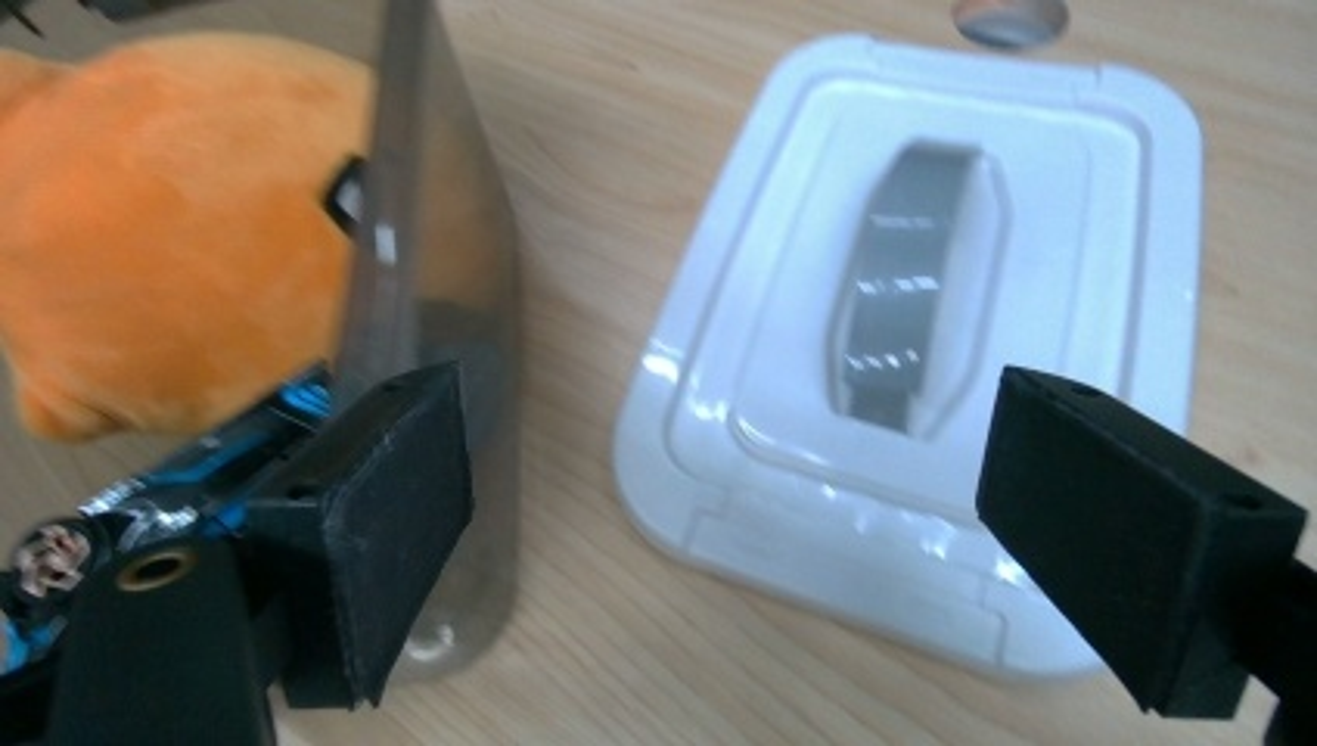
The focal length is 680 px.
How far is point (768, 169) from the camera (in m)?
0.287
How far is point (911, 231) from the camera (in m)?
0.213
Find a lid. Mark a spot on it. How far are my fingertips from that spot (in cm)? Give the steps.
Where the fingertips would meet: pixel (710, 411), depth ~ 11.2 cm
Lid: pixel (933, 312), depth ~ 20.6 cm
Forward = object depth - fingertip depth = 20.6 - 11.2 = 9.4 cm
Right of the fingertips ~ 7.6 cm
Down from the fingertips ~ -2.5 cm
Total distance = sqrt(forward**2 + right**2 + down**2) = sqrt(9.4**2 + 7.6**2 + (-2.5)**2) = 12.3 cm
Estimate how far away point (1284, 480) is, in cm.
20.3
